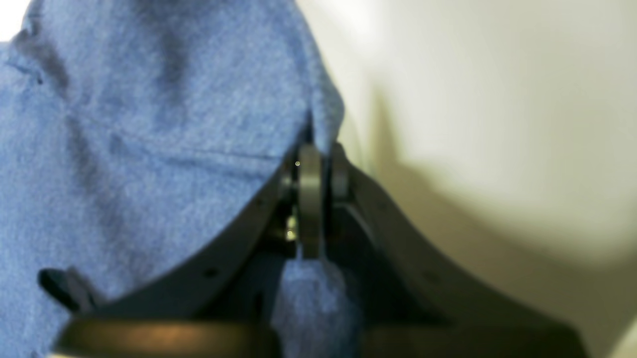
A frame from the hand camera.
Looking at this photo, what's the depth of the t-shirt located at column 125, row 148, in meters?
It's roughly 0.151 m from the lens.
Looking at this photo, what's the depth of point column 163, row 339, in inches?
1.4 in, roughly.
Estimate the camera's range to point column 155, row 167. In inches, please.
I'd say 5.7 in.
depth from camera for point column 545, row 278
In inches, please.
It's roughly 3.9 in from the lens.
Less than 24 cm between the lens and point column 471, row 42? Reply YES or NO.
YES
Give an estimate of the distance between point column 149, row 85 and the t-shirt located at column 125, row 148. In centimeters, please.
It comes to 3.7 cm.
